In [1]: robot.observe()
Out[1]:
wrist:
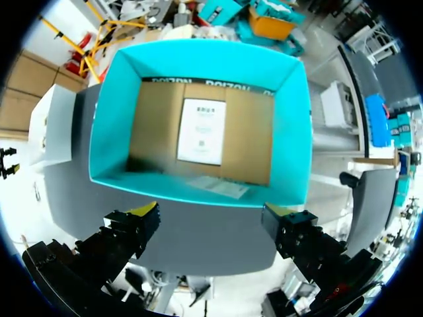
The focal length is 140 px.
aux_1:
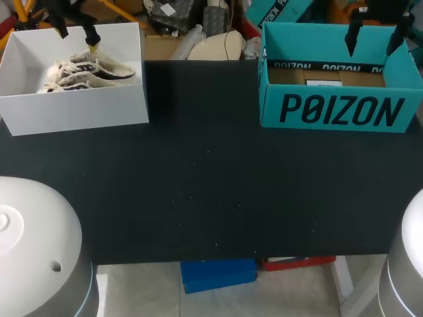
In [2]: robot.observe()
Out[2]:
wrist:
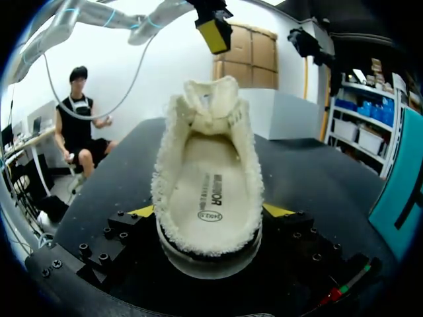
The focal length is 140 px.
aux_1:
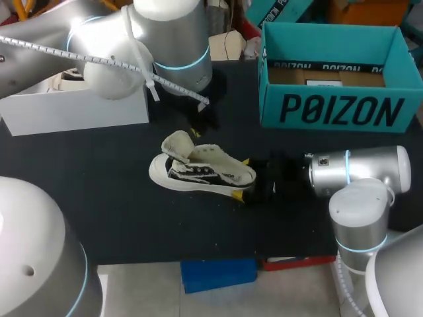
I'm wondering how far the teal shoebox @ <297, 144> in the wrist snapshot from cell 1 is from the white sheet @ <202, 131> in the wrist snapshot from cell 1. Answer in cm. Roughly 22.3 cm.
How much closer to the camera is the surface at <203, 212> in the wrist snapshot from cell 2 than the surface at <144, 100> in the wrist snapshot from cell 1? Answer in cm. 24.7 cm.
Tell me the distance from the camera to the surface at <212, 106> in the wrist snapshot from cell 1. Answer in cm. Roughly 34.2 cm.
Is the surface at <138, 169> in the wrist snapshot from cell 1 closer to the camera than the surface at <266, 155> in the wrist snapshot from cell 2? No.
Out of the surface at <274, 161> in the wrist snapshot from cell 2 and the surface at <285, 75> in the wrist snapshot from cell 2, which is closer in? The surface at <274, 161> in the wrist snapshot from cell 2.
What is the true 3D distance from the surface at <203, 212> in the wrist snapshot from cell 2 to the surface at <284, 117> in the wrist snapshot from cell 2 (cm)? Roughly 37.7 cm.
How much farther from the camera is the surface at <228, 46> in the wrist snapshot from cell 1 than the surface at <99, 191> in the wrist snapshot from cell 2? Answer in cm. 7.3 cm.
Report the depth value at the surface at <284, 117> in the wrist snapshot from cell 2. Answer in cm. Roughly 36.0 cm.
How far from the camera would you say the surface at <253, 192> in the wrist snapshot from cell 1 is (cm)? Roughly 25.6 cm.
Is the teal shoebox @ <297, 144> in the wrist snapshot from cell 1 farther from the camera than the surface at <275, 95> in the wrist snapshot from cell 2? No.
